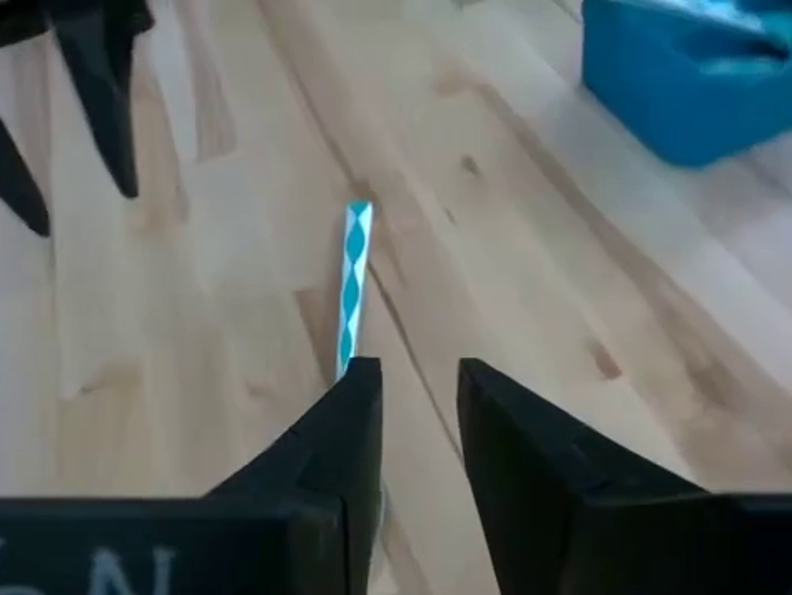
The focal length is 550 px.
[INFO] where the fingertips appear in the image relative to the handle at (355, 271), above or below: Below.
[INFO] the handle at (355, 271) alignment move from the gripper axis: Left 2 cm, down 4 cm.
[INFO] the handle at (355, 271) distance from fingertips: 19 cm.
